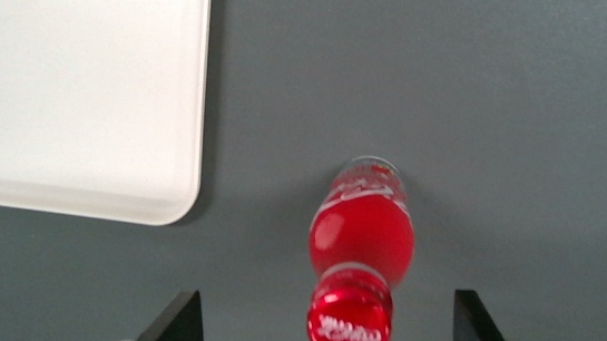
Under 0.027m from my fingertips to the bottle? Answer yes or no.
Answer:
No
